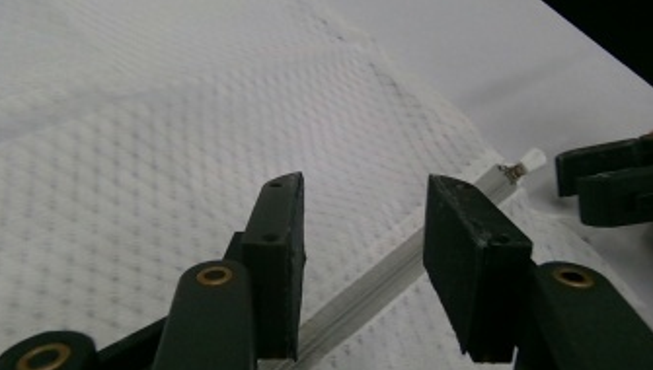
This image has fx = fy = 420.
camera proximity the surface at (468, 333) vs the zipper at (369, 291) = The surface at (468, 333).
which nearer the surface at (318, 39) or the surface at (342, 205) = The surface at (342, 205).
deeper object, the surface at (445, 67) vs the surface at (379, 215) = The surface at (445, 67).
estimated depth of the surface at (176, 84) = 0.191m.
